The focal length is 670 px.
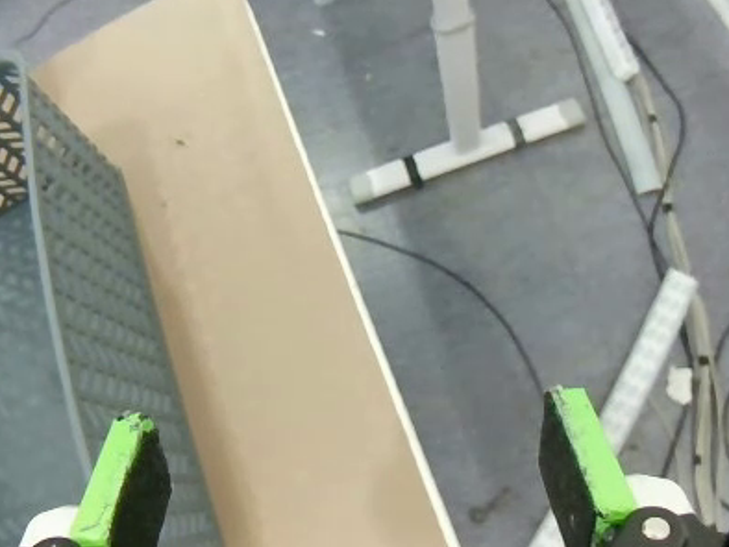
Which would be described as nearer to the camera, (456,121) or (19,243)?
(19,243)

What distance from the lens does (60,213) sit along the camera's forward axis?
1.000 ft

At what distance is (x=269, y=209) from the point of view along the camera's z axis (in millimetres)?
401

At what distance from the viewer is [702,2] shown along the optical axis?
1365mm

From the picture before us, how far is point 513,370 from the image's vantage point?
4.037 ft

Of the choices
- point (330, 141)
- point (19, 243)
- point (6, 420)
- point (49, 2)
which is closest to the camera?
point (6, 420)

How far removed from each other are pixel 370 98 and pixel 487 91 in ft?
0.842

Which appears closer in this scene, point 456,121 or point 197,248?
point 197,248

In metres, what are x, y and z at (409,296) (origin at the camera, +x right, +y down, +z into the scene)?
(0.088, 0.045, 1.309)

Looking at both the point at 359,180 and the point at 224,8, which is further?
the point at 359,180

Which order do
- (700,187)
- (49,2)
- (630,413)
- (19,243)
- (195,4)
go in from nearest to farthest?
(19,243) → (195,4) → (630,413) → (700,187) → (49,2)

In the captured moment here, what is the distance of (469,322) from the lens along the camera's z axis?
127.2cm

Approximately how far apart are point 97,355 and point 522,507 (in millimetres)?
1030

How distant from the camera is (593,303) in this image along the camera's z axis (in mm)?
1234

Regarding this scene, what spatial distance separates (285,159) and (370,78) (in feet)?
3.705

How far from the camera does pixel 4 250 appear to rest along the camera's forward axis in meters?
0.432

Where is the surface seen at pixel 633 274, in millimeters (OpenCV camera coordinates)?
(520, 3, 1234)

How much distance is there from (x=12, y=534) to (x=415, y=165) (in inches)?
43.94

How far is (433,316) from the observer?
128.8 cm

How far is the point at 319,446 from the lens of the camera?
0.354 m

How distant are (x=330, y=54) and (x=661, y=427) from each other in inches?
42.49

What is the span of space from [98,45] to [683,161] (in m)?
1.180

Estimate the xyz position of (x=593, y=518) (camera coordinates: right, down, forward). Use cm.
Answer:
(3.7, 4.0, 10.0)
